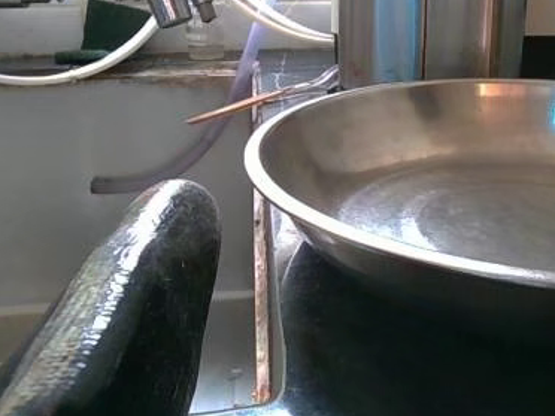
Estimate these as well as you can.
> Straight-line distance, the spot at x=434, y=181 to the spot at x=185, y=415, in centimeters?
17.6cm
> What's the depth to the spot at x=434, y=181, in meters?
0.237m
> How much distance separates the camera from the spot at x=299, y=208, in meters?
0.150m
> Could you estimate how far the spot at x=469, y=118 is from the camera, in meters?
0.257m
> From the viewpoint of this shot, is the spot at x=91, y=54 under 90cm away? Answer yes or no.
yes
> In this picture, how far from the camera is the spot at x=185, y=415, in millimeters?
84mm
